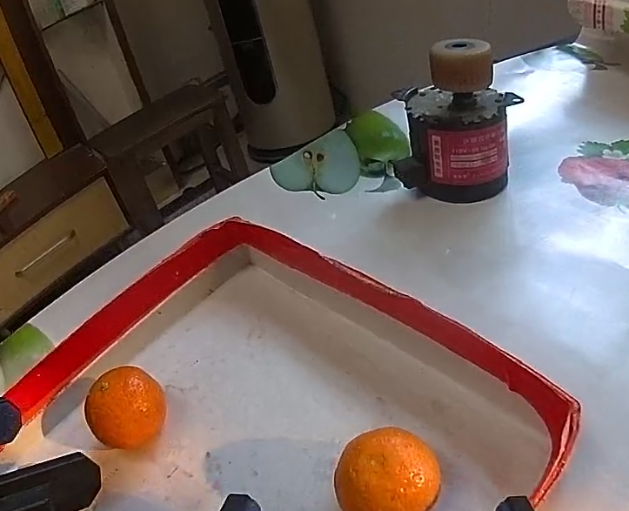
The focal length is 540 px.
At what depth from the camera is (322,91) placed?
78.69 inches

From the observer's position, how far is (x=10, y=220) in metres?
1.562

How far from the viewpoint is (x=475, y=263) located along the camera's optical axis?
0.865 ft

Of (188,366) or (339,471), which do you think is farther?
(188,366)

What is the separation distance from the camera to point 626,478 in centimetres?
15.7

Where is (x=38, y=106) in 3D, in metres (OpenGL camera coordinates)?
(-1.003, 0.586, -1.731)

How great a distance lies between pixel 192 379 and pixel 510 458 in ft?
0.475

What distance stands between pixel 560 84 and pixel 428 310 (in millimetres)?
316

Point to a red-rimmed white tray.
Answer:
[387, 297]

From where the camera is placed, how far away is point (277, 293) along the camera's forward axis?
0.272 meters

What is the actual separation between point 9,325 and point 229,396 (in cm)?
164.6

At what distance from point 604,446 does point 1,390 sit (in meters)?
0.301

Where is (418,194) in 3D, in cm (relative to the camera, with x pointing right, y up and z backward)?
(6.2, 3.8, -32.3)

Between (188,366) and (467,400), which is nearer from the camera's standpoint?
(467,400)

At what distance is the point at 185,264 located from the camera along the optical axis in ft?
0.905

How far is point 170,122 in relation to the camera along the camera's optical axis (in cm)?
141.6

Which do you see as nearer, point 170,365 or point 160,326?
point 170,365

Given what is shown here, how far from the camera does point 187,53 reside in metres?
1.988

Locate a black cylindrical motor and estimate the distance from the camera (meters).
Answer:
(461, 140), 0.282 meters
